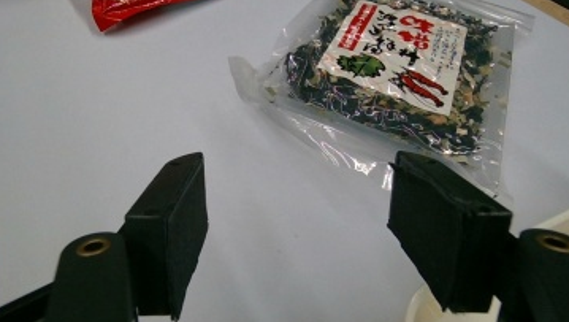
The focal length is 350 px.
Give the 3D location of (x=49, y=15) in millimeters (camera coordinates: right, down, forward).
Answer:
(-216, -134, 302)

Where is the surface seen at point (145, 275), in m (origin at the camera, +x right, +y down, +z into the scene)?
(-0.028, 0.023, 0.069)

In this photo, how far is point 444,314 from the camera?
172 millimetres

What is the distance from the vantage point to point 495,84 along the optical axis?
0.266 metres

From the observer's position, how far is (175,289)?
0.232 feet

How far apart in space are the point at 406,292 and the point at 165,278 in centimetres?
15.1

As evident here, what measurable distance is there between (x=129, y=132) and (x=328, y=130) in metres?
0.137

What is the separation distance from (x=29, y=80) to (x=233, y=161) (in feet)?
0.585

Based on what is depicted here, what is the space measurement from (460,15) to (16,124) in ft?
1.229

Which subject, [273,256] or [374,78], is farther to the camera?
[374,78]

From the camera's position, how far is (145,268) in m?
0.069

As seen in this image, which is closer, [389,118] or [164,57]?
[389,118]

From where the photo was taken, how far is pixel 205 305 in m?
0.172

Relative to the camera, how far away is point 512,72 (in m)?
0.295

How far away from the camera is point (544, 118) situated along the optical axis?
266 millimetres

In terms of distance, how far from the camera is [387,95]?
0.246 metres

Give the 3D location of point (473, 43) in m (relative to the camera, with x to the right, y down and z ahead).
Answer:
(0.158, -0.099, 0.293)

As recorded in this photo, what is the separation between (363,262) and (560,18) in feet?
1.224

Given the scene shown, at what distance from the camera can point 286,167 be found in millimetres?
223

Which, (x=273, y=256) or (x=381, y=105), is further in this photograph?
(x=381, y=105)

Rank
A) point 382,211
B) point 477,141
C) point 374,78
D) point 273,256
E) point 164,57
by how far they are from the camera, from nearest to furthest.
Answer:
1. point 273,256
2. point 382,211
3. point 477,141
4. point 374,78
5. point 164,57

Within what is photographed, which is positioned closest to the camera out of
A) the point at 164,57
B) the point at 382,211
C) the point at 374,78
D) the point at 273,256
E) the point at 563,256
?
the point at 563,256

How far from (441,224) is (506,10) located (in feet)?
1.138
